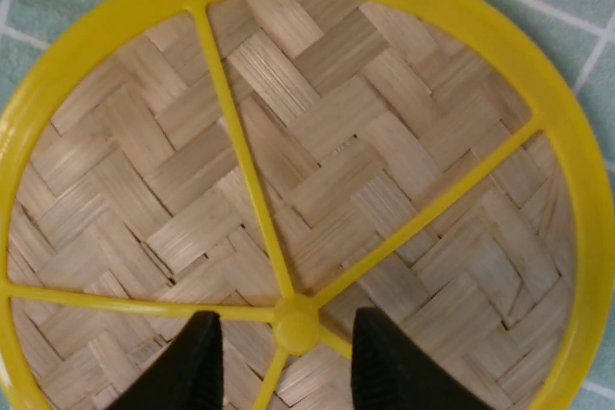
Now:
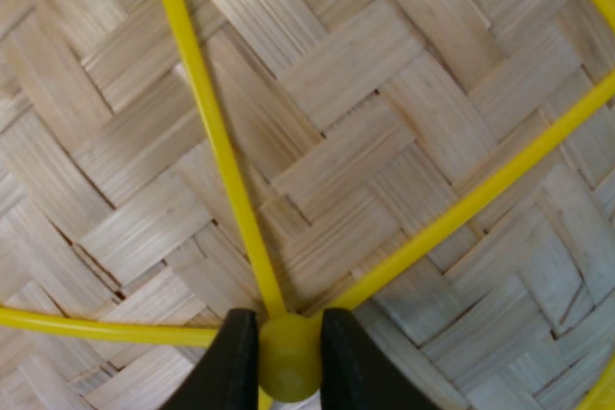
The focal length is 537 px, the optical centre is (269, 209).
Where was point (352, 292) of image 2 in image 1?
moved
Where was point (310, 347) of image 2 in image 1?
moved
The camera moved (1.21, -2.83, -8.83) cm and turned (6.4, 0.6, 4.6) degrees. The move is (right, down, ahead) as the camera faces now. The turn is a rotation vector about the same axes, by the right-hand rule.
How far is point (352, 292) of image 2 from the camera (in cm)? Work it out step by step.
In image 1: it moved, so can't triangulate
Depth by eye ≈ 13.1 cm
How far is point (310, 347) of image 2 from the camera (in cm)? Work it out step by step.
In image 1: it moved, so can't triangulate
Depth by eye ≈ 11.8 cm
